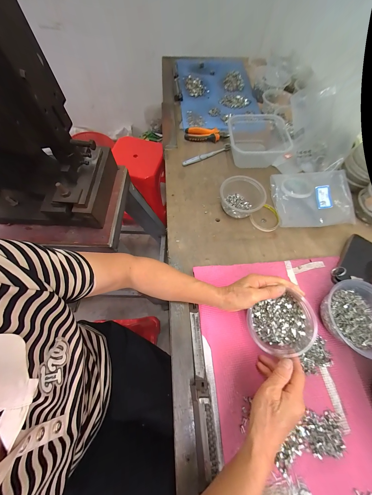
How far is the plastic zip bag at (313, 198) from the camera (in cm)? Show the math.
Opposite edges: (271, 198), (352, 198)
True size across the view ≈ 22.6 cm
Size in the image = 352 - 271 = 81 px
Focal length ≈ 180 px
Distance from the camera = focal length · true size / size in the image = 180 · 22.6 / 81 = 50.2 cm
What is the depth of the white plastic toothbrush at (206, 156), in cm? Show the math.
Opposite edges: (182, 164), (230, 146)
True size across the view ≈ 16.9 cm
Size in the image = √((230 - 182)² + (164 - 146)²) = 51 px
Distance from the camera = focal length · true size / size in the image = 180 · 16.9 / 51 = 59.6 cm
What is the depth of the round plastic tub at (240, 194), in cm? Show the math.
Opposite edges: (220, 196), (266, 196)
True size across the view ≈ 12.5 cm
Size in the image = 266 - 220 = 46 px
Distance from the camera = focal length · true size / size in the image = 180 · 12.5 / 46 = 48.9 cm
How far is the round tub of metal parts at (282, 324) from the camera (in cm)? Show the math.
Opposite edges: (247, 324), (317, 324)
True size across the view ≈ 13.2 cm
Size in the image = 317 - 247 = 70 px
Distance from the camera = focal length · true size / size in the image = 180 · 13.2 / 70 = 33.9 cm
